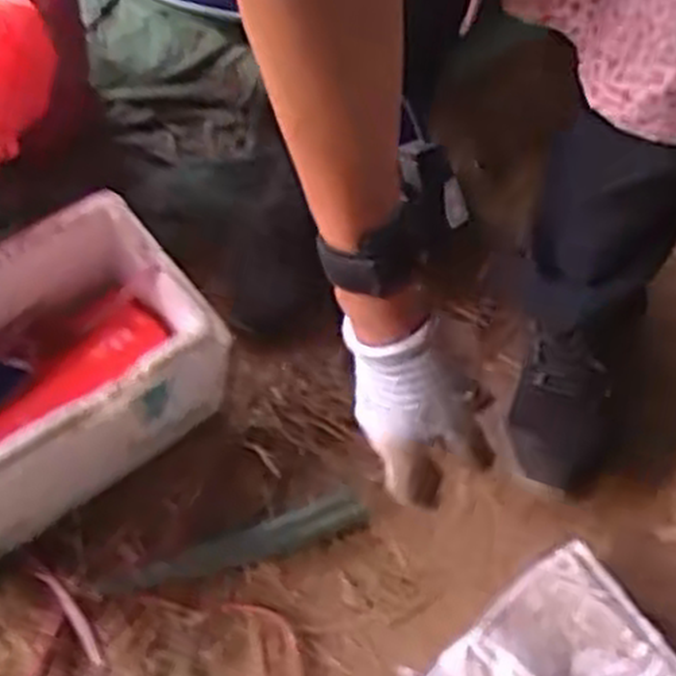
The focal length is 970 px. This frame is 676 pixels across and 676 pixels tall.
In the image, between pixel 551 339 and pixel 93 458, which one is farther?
pixel 551 339

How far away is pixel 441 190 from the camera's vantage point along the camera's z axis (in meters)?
0.520

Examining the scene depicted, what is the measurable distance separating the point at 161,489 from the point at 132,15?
55.9 cm

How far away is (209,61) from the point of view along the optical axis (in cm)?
105.0

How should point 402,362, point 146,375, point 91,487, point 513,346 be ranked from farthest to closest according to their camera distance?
point 513,346 → point 91,487 → point 146,375 → point 402,362

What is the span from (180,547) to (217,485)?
0.061 m

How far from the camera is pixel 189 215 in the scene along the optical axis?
0.955 metres

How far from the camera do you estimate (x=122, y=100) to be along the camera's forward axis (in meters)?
0.990

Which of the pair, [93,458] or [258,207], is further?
[258,207]

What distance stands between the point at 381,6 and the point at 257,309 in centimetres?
49.6

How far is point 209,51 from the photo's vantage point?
1.055 metres

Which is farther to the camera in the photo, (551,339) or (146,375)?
(551,339)

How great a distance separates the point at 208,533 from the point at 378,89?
47.8 centimetres

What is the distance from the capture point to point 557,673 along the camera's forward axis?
29.81 inches

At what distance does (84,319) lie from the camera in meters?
0.804

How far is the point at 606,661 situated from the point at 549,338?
253 mm

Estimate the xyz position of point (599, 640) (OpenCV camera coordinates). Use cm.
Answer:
(19.5, 22.6, 76.9)

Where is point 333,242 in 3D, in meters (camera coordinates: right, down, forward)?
(-0.002, -0.048, 0.485)

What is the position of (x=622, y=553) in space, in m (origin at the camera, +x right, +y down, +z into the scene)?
(0.232, 0.176, 0.839)

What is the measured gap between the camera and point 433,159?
0.518 meters

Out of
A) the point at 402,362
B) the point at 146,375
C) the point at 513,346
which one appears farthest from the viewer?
the point at 513,346

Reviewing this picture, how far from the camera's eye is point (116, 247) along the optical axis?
82.5 cm

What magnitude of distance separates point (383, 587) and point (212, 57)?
594 mm
